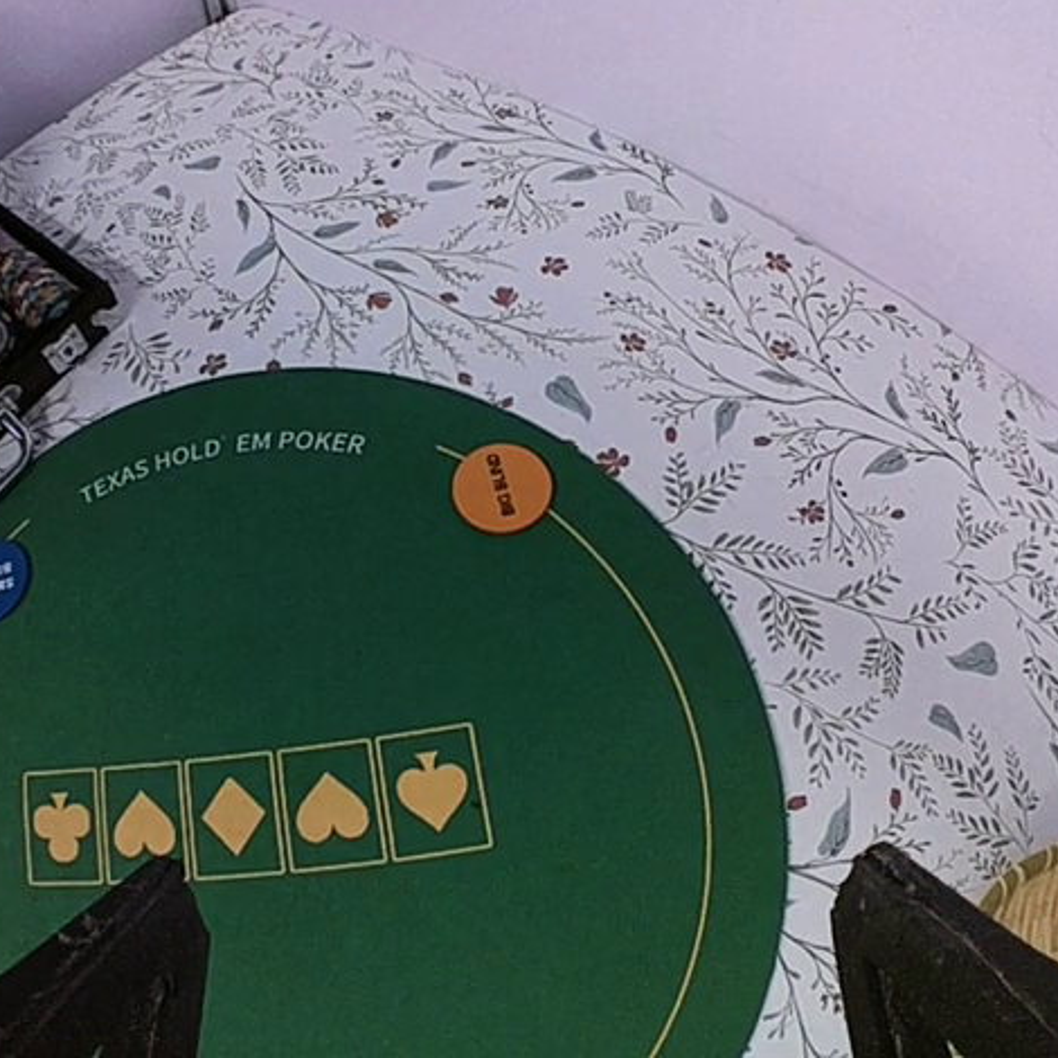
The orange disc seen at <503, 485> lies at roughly 38 centimeters from the camera.
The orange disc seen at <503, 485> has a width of 5 centimeters.
